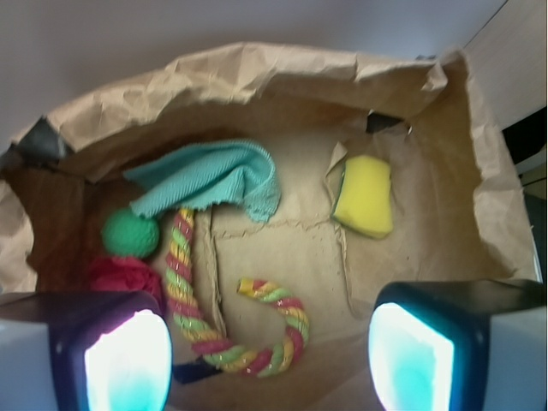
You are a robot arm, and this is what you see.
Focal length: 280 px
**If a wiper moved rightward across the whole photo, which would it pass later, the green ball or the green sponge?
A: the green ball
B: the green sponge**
B

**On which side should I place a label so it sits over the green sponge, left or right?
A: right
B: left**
A

